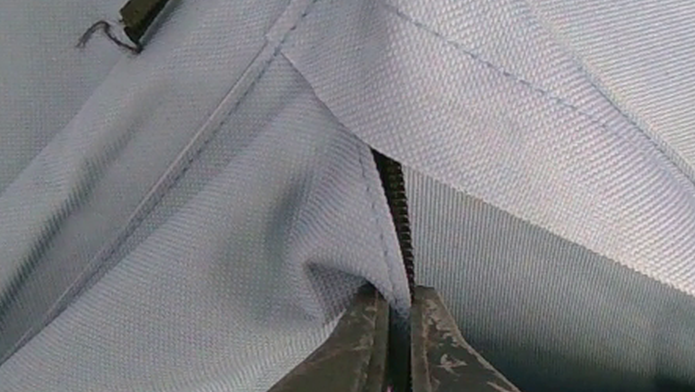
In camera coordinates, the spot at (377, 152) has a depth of 13.7 cm.
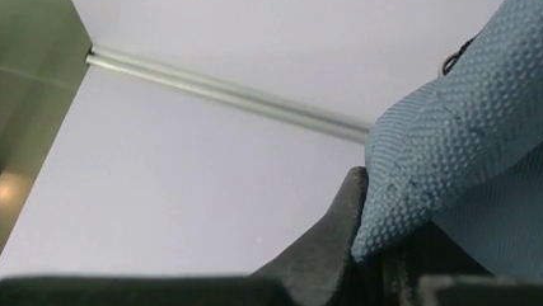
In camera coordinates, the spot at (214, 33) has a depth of 77.0 cm.
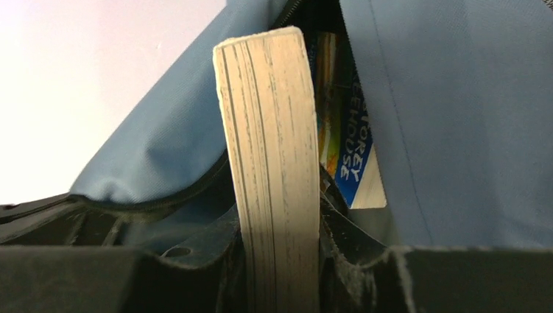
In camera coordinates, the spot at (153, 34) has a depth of 69.6 cm.
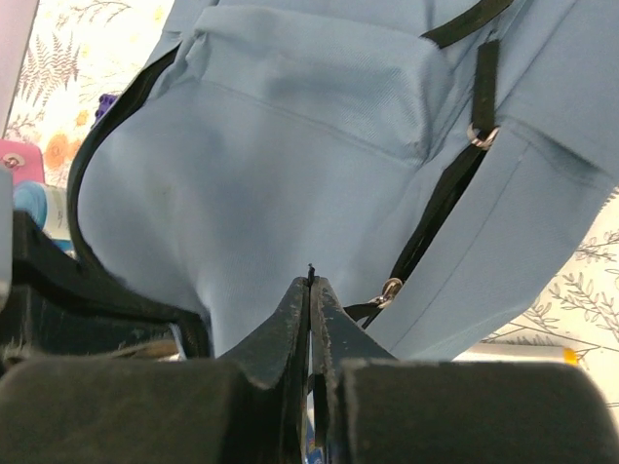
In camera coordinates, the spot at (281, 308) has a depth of 11.2 cm.
